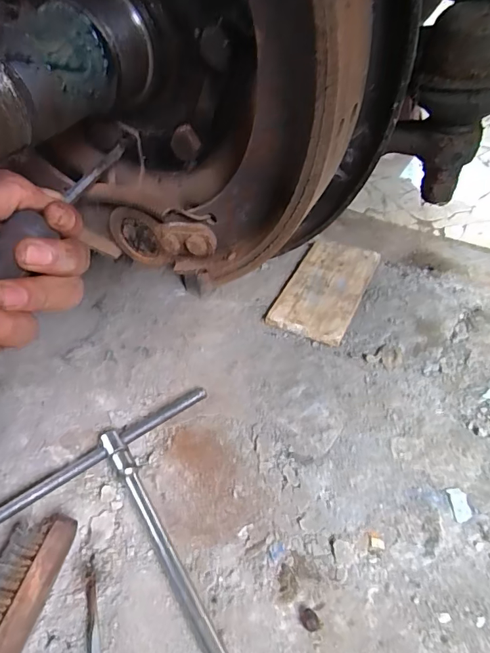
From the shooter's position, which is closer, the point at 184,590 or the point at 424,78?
the point at 424,78

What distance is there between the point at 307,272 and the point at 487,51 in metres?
0.448

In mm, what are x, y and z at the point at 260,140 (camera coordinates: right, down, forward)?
(7, -83, 199)

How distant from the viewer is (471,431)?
0.469m

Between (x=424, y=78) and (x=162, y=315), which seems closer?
(x=424, y=78)

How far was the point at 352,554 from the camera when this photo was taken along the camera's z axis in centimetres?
40.4

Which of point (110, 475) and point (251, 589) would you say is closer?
point (251, 589)

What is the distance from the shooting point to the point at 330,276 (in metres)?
0.622

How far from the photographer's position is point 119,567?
41.1 cm

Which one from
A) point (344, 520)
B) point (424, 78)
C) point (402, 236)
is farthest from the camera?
point (402, 236)

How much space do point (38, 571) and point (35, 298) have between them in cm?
29.2

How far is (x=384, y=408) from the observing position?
0.503 m

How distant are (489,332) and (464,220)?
0.884 ft

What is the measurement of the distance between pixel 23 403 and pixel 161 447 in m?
0.183

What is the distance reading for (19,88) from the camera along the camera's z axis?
164 mm

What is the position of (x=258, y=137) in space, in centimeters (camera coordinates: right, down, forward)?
(0.6, -8.4, 19.8)

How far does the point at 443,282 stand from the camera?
60.5cm

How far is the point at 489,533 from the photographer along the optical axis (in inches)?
15.85

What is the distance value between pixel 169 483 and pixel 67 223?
0.325 meters

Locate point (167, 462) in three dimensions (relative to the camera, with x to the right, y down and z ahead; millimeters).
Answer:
(-82, 145, 476)

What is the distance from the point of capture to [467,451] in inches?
17.95

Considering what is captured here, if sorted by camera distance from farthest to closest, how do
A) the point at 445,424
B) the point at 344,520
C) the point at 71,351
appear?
the point at 71,351 → the point at 445,424 → the point at 344,520

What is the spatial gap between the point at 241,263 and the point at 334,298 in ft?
1.224
